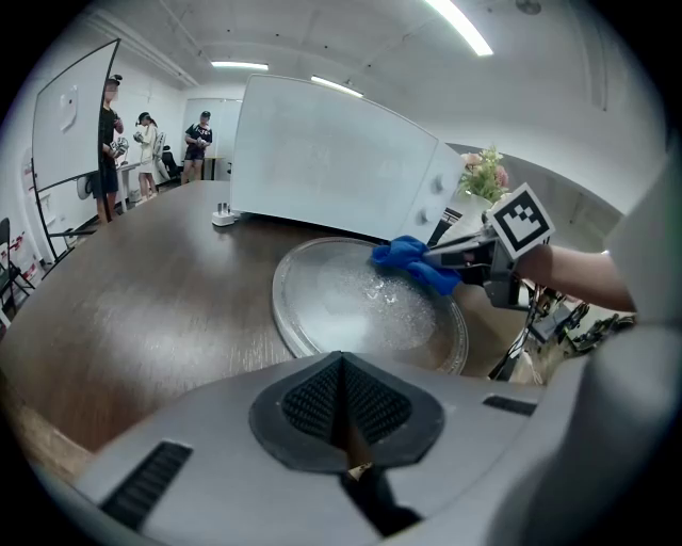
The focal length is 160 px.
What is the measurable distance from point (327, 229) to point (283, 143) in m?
0.183

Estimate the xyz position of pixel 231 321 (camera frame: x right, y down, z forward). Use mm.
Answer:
(-95, 43, 122)

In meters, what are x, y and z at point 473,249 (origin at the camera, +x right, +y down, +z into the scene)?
(0.182, -0.033, 0.181)

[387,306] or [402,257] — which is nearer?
[387,306]

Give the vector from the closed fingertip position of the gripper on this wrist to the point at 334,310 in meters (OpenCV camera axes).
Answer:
(-0.014, -0.015, 0.051)

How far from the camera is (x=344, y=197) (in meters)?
0.288

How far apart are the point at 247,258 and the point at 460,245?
0.299 m

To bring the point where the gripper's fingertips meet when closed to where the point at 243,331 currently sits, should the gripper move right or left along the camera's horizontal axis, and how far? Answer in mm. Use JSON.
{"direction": "left", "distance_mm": 89}

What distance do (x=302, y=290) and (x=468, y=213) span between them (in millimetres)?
436

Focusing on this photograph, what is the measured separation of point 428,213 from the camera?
0.322 m

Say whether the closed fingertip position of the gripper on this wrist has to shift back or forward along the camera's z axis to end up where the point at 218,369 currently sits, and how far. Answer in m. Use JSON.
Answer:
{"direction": "back", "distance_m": 0.021}

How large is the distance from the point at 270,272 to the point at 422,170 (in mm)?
335

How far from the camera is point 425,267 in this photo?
0.230m

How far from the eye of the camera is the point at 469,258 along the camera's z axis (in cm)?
19.0

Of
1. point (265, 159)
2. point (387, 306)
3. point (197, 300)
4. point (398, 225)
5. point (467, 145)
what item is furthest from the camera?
point (467, 145)

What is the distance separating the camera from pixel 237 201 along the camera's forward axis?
0.252 metres

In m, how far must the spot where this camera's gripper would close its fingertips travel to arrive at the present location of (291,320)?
0.058

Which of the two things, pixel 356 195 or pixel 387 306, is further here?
pixel 356 195

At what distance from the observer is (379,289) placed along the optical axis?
208 millimetres

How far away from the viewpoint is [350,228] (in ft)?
1.082

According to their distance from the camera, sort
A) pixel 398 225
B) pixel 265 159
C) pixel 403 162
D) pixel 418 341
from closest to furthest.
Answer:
pixel 418 341, pixel 265 159, pixel 403 162, pixel 398 225

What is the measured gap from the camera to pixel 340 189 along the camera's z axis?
276 millimetres

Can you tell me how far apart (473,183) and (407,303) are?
14.23 inches

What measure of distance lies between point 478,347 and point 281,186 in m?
0.409

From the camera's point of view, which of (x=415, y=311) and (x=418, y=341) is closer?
(x=418, y=341)

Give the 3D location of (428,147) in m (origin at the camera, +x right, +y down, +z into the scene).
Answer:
(0.173, -0.245, 0.243)

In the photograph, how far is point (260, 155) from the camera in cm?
21.5
